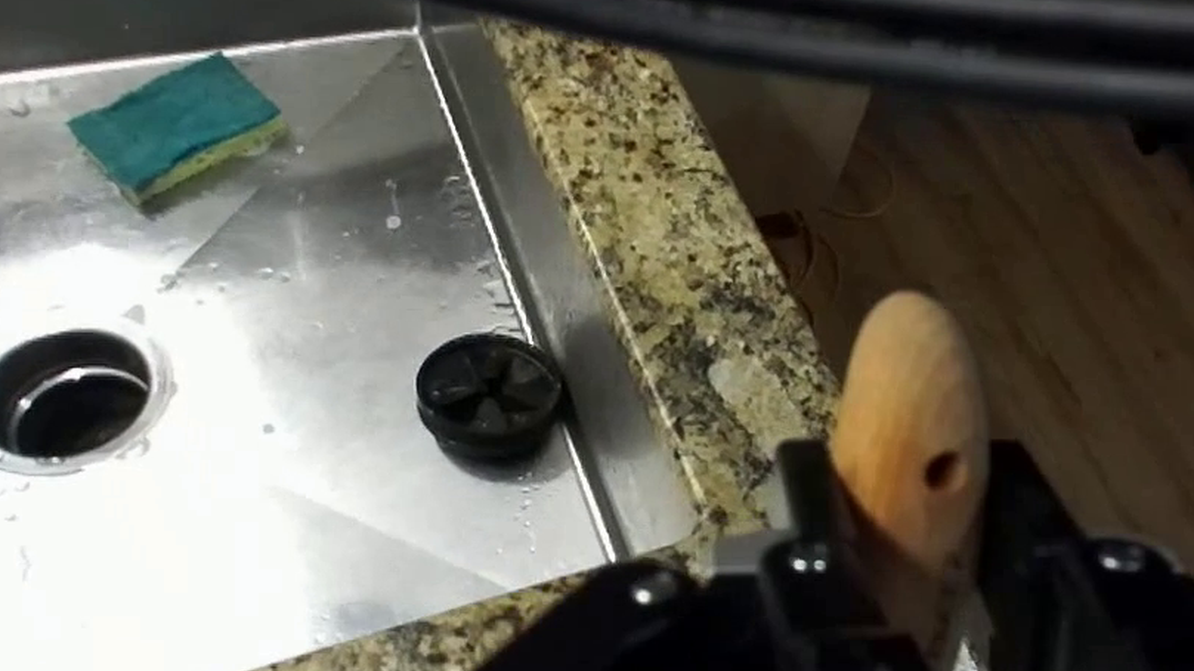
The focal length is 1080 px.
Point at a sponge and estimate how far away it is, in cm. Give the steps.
Location: (175, 118)
Edge pixels: (98, 165), (260, 90)
Span in pixels = √((260 - 98)² + (165 - 90)²) = 179 px
Actual span ≈ 11.4 cm
Distance = focal length · actual span / span in pixels = 1080 · 11.4 / 179 = 68.8 cm
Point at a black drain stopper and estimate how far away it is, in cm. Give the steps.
Location: (491, 395)
Edge pixels: (424, 427), (558, 373)
Span in pixels = √((558 - 424)² + (427 - 373)²) = 144 px
Actual span ≈ 8.5 cm
Distance = focal length · actual span / span in pixels = 1080 · 8.5 / 144 = 63.8 cm
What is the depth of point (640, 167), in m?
0.572
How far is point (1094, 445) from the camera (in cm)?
160.3
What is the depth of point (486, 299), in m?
0.706
